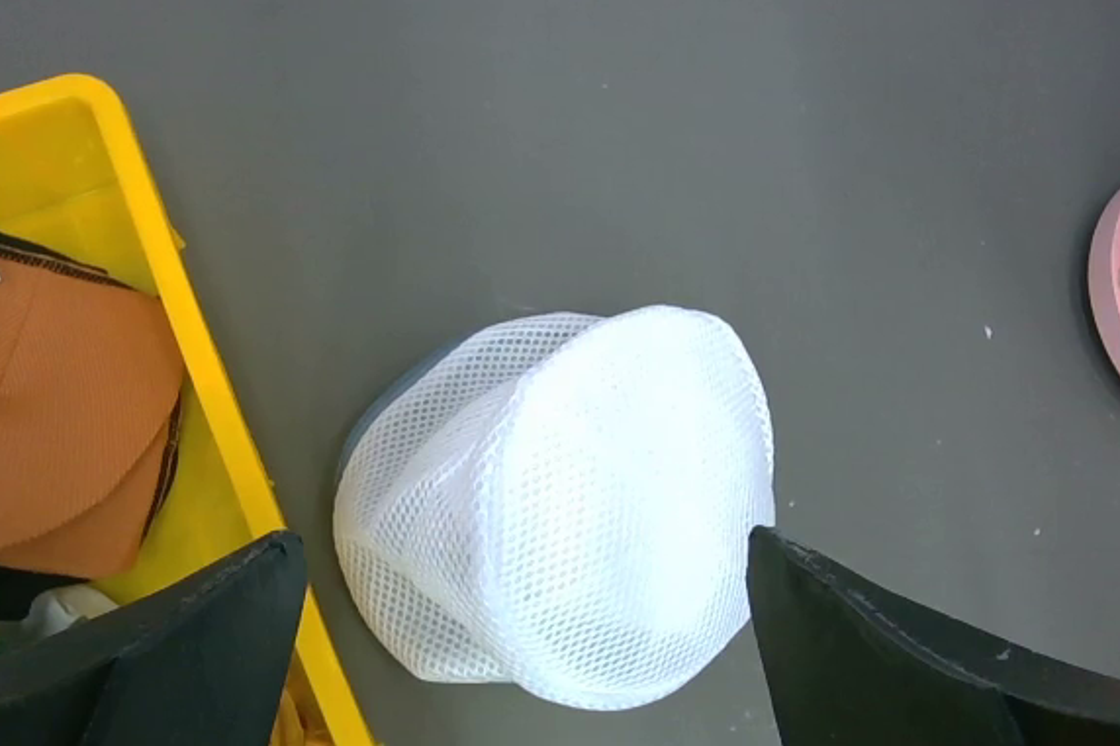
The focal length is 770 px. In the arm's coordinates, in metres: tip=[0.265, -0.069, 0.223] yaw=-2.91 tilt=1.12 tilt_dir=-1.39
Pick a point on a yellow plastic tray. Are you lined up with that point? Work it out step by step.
Yellow plastic tray: at (40, 163)
Going straight down, the gripper lands at: (491, 584)
Gap right in the image ≈ -0.196 m
Gap up in the image ≈ 0.182 m
Image right, in the arm's axes = (cos(yaw), sin(yaw)) = (cos(-2.91), sin(-2.91)) = (-0.973, -0.230)
Image up, in the arm's axes = (-sin(yaw), cos(yaw)) = (0.230, -0.973)
Move = gap right * image right + gap up * image up = -0.196 * (-0.973, -0.230) + 0.182 * (0.230, -0.973) = (0.233, -0.132) m
New position = tip + move = (0.265, -0.069) + (0.233, -0.132) = (0.498, -0.201) m
Length of the move = sqrt(0.233^2 + (-0.132)^2) = 0.268 m
Lined up (within 0.02 m)? 0.268 >= 0.02, so no
